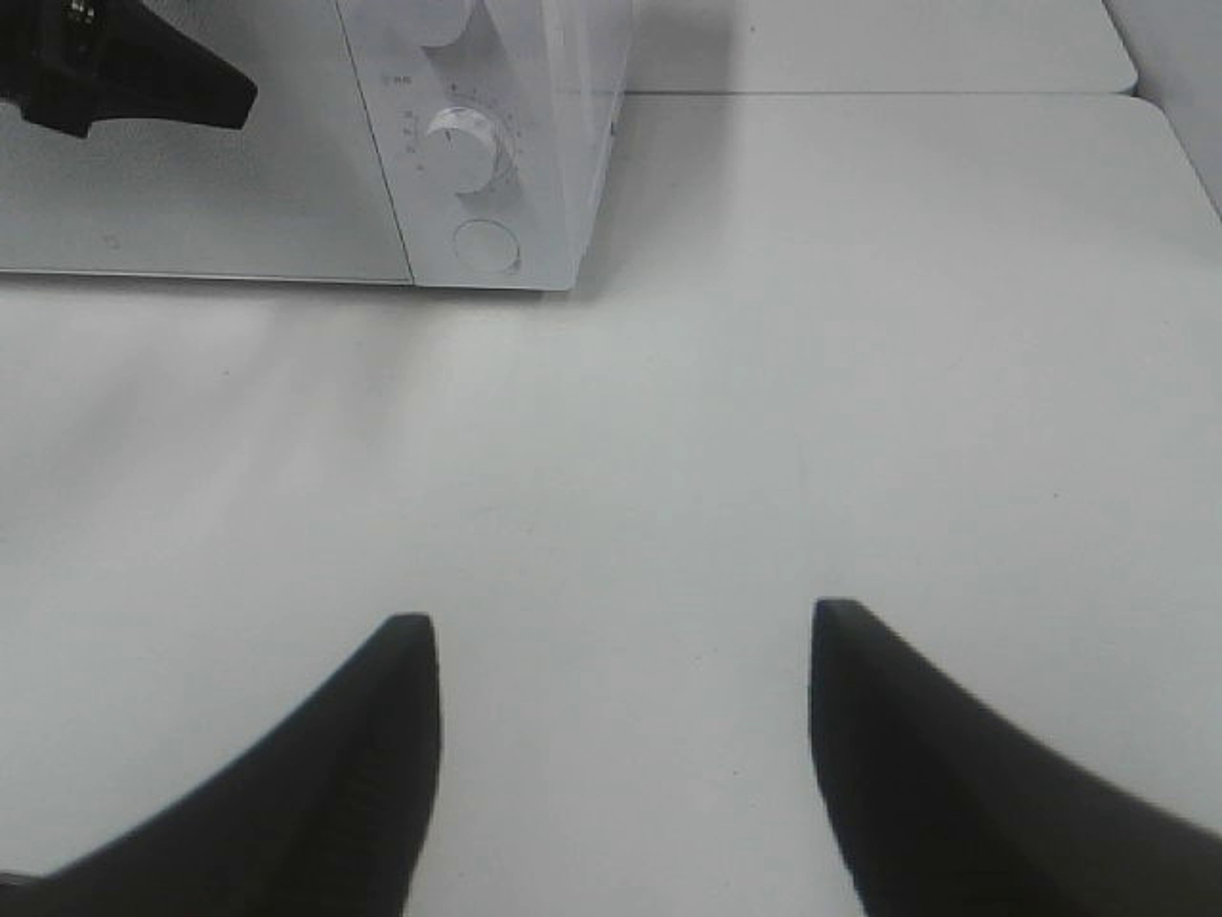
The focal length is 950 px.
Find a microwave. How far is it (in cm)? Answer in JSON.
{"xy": [340, 142], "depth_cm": 46.0}
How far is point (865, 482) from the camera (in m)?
0.442
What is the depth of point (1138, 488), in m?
0.436
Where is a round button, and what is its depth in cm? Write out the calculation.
Pixel: (485, 247)
Edges: (455, 247), (518, 247)
Apparent size = 518 - 455 = 63 px
True size ≈ 3.3 cm
Depth = focal length · true size / apparent size = 950 · 3.3 / 63 = 49.8 cm
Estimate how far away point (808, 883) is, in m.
0.327
